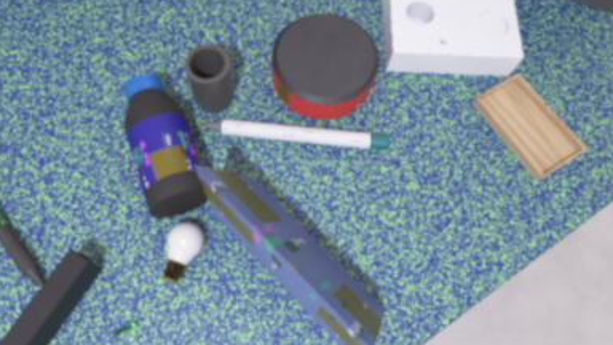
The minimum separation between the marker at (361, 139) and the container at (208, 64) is 1.0 cm.
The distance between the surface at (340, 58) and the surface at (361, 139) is 6.6 cm.
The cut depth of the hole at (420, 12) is 2.1 cm.
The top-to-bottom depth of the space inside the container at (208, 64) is 4.5 cm.
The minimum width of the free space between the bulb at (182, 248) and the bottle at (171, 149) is 1.0 cm.
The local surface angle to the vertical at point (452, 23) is 90 degrees.
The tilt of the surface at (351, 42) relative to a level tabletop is 0 degrees.
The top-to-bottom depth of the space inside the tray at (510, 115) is 0.8 cm.
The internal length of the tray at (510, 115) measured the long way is 7.6 cm.
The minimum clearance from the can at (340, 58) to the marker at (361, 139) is 0.9 cm.
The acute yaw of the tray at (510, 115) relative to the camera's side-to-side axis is 58 degrees.
